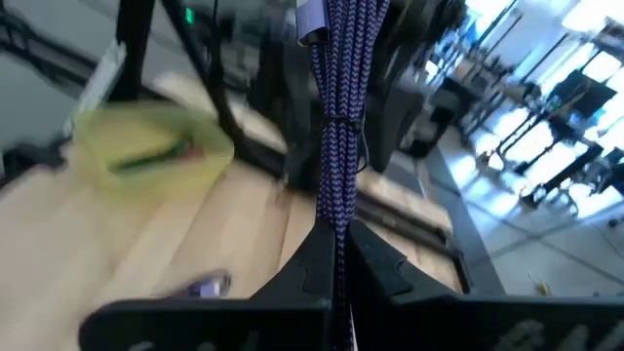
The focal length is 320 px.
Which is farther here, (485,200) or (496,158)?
(496,158)

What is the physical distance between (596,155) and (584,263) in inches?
54.85

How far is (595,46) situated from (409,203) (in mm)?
5405

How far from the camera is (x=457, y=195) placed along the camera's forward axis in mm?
3267

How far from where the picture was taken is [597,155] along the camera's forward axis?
12.817 feet

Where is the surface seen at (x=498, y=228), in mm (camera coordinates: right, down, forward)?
(1928, 520, 3182)

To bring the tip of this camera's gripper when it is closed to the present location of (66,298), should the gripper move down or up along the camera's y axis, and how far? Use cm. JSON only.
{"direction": "down", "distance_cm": 10.2}

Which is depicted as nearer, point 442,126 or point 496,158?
point 442,126

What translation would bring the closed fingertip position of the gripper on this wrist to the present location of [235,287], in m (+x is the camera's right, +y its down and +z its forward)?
(-0.107, 0.123, 0.295)

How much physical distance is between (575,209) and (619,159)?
2.828 ft

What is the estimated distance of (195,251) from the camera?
414 mm

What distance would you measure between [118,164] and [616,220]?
6.370 m

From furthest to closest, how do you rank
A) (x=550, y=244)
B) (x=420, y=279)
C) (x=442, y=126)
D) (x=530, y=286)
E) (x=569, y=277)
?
(x=550, y=244)
(x=569, y=277)
(x=530, y=286)
(x=442, y=126)
(x=420, y=279)

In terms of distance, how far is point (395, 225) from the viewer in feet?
2.152

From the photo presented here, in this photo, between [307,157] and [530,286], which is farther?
[530,286]

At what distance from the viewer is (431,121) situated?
9.87 inches

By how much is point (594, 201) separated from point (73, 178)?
6.181 metres

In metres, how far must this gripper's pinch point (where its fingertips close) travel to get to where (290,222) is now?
0.431

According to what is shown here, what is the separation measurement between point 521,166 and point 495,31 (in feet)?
6.772

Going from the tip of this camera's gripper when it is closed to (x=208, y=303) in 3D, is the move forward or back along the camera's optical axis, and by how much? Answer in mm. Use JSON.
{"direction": "back", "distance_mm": 75}

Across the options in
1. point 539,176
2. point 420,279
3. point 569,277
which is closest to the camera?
point 420,279

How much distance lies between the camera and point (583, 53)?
4314 millimetres

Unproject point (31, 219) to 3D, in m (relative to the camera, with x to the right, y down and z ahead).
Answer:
(-0.308, 0.047, 0.344)

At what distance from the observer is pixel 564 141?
423.4 cm

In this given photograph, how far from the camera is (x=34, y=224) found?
0.342 meters

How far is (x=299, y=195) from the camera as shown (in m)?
0.598

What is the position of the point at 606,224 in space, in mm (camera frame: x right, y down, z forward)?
(4551, 719, 4760)
